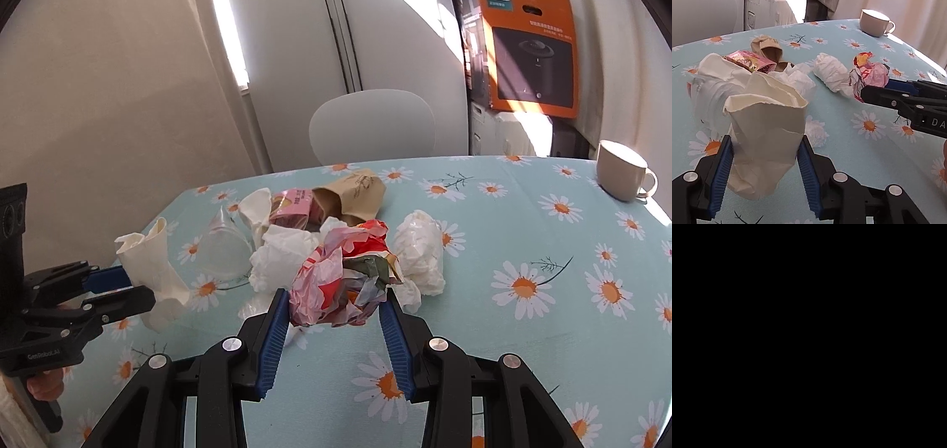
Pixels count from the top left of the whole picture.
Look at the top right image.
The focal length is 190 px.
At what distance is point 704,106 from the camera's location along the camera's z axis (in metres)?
0.180

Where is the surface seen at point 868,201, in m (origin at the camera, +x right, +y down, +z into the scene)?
(0.027, 0.039, 0.075)

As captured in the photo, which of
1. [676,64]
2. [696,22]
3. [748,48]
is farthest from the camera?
[696,22]

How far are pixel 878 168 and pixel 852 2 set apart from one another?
44.65 inches

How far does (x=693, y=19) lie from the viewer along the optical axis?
1.959 ft

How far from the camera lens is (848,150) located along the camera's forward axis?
0.234m

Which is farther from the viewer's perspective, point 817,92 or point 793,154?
point 817,92

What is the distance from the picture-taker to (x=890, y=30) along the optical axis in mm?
600

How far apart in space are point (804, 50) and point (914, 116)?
307 millimetres

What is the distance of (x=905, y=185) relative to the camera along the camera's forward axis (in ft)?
0.694

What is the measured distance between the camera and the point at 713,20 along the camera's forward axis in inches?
26.03

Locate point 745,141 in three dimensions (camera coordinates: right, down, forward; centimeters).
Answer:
(-3.7, 1.8, 10.8)

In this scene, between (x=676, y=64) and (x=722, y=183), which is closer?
(x=722, y=183)

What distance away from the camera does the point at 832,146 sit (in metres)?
0.234

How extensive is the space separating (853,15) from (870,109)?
3.326 feet

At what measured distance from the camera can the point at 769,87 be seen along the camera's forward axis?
123 millimetres

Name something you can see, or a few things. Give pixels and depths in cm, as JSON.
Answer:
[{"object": "wrapper", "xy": [869, 73], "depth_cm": 19.9}, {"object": "crumpled cream paper cup", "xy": [766, 135], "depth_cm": 10.9}]

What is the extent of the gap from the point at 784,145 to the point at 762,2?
1085 millimetres
